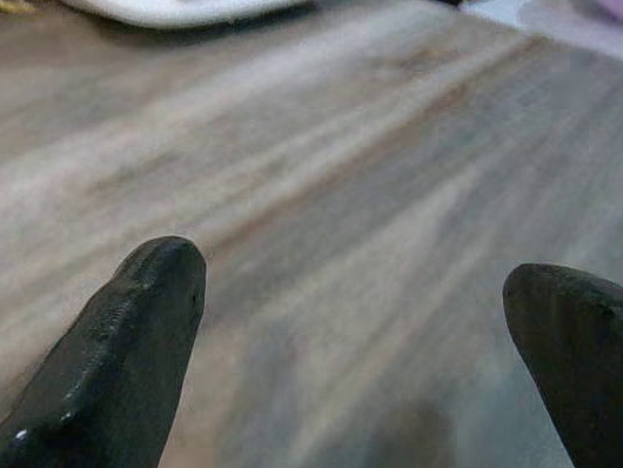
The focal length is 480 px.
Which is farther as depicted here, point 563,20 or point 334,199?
point 563,20

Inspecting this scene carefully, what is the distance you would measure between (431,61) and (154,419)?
0.955 ft

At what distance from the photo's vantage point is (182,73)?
0.312m

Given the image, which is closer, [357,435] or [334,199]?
[357,435]

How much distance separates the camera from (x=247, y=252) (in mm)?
179

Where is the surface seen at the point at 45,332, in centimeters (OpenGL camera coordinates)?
(-8.6, -3.2, -15.6)

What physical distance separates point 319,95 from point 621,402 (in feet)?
0.786

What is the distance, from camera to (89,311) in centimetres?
7.1

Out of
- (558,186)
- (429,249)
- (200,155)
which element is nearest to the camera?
(429,249)

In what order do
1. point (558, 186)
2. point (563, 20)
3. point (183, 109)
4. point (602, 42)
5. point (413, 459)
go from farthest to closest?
point (563, 20) > point (602, 42) > point (183, 109) > point (558, 186) > point (413, 459)

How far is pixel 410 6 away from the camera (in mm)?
396

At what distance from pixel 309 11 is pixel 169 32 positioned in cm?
11.5

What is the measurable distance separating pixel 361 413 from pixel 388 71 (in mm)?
231

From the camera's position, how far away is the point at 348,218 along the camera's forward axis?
19.1cm

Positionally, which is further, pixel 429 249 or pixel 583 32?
pixel 583 32

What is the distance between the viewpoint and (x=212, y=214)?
0.648 ft

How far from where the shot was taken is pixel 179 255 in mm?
89

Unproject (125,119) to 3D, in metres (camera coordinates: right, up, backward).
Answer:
(-0.103, 0.064, -0.268)

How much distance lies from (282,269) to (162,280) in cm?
9.2

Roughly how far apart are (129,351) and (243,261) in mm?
110

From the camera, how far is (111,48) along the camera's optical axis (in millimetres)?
353

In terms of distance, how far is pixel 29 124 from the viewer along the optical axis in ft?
0.882

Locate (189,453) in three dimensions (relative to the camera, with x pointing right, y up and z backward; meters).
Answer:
(-0.031, -0.056, -0.122)
